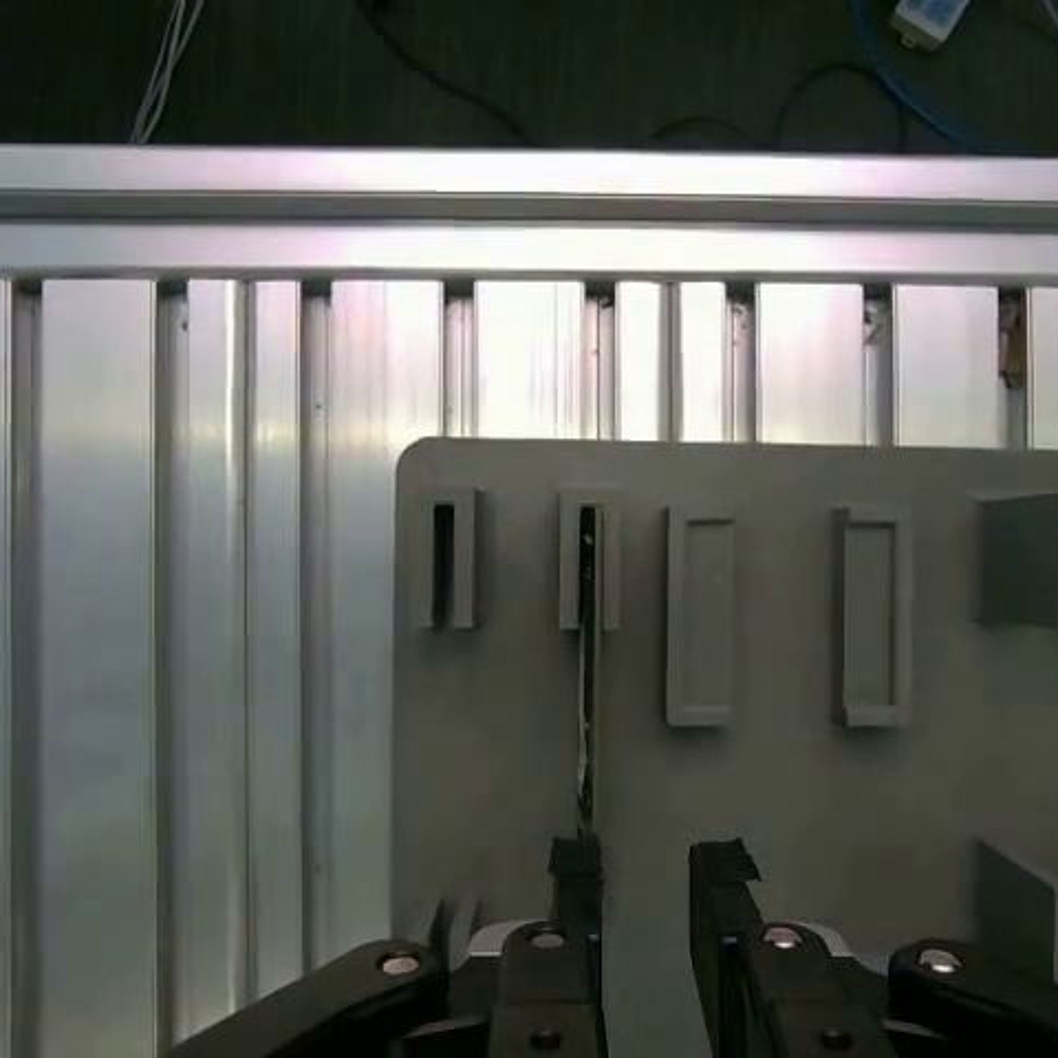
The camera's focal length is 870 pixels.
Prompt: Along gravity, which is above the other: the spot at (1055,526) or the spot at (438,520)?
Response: the spot at (1055,526)

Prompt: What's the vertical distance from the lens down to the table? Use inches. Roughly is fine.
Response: 10in

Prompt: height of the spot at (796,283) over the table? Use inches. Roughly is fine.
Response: 0in

